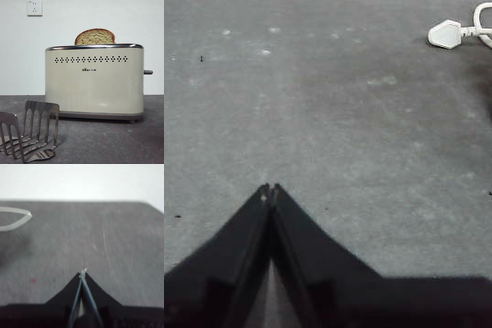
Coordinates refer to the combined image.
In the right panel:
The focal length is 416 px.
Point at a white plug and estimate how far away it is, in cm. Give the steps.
Position in the image: (447, 32)
Edges: (429, 29), (460, 37)
Apparent size = sqrt((460 - 429)^2 + (37 - 29)^2) = 32 px
Actual size ≈ 3.7 cm
Depth = focal length * actual size / apparent size = 416 * 3.7 / 32 = 48.1 cm
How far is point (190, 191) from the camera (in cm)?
30.0
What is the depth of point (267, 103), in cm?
40.0
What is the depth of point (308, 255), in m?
0.086
